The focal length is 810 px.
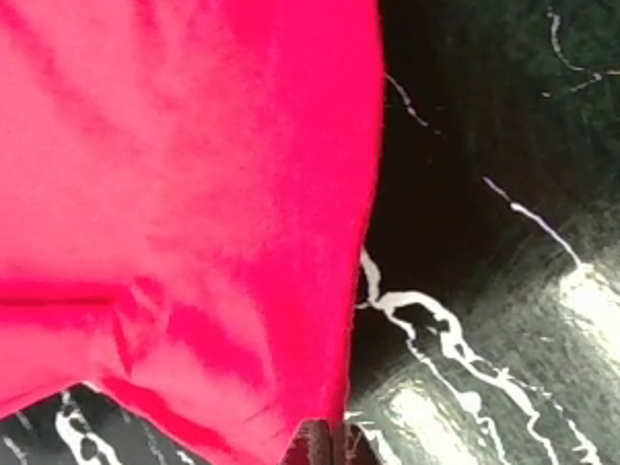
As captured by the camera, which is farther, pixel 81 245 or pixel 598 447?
pixel 81 245

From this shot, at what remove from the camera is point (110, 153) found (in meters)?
0.30

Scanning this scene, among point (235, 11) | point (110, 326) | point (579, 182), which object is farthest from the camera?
point (110, 326)

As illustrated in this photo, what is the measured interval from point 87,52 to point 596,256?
0.606 ft

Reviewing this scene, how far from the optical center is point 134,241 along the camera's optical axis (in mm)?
298

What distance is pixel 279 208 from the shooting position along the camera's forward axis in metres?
0.26

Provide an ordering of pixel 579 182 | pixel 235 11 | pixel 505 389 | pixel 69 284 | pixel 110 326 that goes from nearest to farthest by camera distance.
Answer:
pixel 579 182 → pixel 505 389 → pixel 235 11 → pixel 110 326 → pixel 69 284

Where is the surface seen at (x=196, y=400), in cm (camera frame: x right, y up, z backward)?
(-3.9, -5.8, -27.5)

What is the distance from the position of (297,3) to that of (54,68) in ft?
0.36

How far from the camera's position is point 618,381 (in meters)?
0.21

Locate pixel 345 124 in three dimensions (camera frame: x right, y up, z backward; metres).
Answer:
(0.010, 0.030, -0.233)

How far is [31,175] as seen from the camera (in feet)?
1.06

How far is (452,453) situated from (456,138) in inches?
3.84

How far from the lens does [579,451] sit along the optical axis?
22.1 cm

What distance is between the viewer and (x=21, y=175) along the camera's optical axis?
0.33 meters

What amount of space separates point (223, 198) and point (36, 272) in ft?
0.36

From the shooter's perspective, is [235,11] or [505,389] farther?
[235,11]

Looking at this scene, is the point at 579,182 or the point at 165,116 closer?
the point at 579,182

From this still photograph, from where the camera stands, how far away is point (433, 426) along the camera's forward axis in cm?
24.8

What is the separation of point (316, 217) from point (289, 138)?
0.97 inches

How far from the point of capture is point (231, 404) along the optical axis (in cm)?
26.8

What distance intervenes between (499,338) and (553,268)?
0.03 m

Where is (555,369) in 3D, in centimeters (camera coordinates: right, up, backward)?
(6.9, -3.8, -22.0)
